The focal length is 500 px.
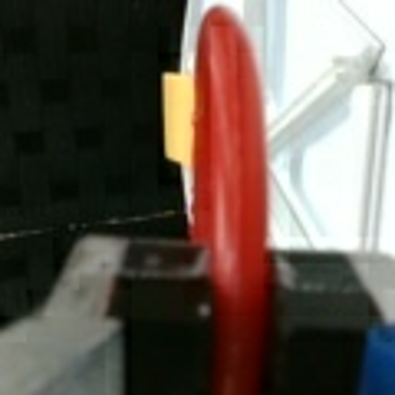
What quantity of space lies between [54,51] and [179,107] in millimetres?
314

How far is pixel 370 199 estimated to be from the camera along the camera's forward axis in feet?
0.578

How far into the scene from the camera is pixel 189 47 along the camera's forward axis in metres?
0.334

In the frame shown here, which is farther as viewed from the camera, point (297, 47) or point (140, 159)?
point (140, 159)

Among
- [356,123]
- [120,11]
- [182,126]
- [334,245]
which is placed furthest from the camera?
[120,11]

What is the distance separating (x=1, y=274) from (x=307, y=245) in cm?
59.2

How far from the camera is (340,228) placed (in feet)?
0.657

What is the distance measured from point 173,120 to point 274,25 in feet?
0.487

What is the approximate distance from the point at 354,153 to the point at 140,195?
56.3cm

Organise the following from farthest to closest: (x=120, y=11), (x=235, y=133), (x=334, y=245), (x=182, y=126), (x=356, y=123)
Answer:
(x=120, y=11)
(x=182, y=126)
(x=334, y=245)
(x=356, y=123)
(x=235, y=133)

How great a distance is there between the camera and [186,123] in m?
0.345

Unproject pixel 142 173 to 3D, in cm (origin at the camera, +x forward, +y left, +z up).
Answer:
(70.0, 9.9, 5.7)

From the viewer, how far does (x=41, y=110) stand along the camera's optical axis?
0.616 meters

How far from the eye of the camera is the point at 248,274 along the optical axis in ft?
0.193

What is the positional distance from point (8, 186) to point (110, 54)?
212 mm

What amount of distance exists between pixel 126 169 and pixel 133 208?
63mm

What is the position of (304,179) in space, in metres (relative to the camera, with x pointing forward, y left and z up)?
(0.225, -0.041, 0.015)

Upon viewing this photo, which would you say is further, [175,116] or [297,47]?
[175,116]

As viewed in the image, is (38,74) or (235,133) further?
(38,74)

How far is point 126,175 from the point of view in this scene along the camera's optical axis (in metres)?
0.694

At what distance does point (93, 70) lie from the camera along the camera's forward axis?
616 mm

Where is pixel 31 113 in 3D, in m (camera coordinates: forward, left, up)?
(0.614, 0.222, 0.122)

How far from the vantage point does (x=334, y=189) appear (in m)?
0.203
